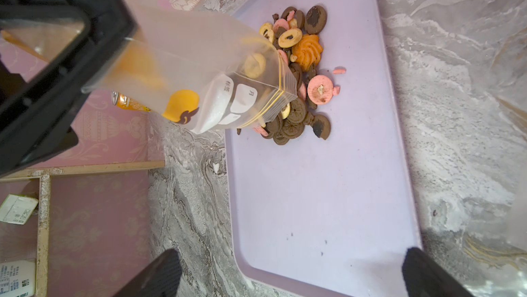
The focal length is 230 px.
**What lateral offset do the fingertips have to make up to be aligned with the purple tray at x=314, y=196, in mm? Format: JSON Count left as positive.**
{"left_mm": -29}

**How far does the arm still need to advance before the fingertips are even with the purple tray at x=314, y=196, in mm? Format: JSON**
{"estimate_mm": 148}

